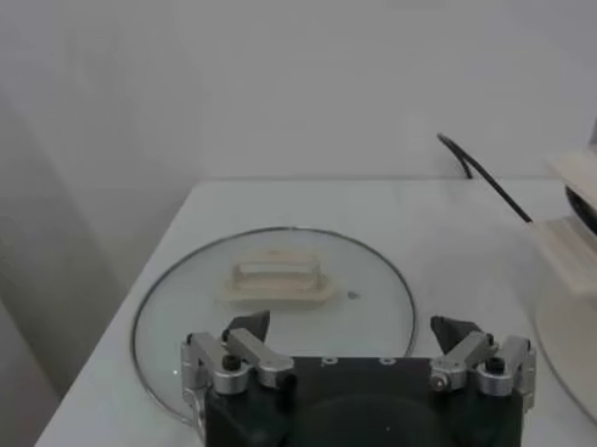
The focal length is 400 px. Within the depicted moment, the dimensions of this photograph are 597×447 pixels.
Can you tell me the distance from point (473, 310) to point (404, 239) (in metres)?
0.13

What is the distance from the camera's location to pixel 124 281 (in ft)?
2.52

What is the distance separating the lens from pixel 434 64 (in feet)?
1.79

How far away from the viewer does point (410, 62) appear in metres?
0.55

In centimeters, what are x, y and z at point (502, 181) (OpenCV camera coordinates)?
(34.1, -7.0, 64.1)

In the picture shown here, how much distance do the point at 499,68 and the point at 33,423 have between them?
0.93m

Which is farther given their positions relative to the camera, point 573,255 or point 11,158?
point 11,158

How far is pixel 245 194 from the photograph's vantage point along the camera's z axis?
0.61 m

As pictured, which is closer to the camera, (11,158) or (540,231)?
(540,231)

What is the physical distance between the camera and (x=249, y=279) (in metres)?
0.39

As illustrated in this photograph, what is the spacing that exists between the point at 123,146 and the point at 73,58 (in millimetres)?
130

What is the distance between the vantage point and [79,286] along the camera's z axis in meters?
0.78

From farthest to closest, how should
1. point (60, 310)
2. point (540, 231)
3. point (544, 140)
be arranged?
point (60, 310) > point (544, 140) > point (540, 231)

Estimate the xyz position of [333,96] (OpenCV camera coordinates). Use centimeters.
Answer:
(5.2, -18.4, 57.8)

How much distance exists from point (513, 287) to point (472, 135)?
27.5 cm

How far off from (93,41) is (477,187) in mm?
587

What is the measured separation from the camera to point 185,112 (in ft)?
1.97

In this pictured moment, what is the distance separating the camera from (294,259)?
0.38m

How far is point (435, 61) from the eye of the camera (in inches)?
21.41

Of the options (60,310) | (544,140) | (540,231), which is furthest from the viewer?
(60,310)

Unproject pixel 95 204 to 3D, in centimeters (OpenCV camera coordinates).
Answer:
(-33.3, -3.1, 68.6)

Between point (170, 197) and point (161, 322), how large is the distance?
319 millimetres

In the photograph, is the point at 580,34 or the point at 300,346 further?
the point at 580,34
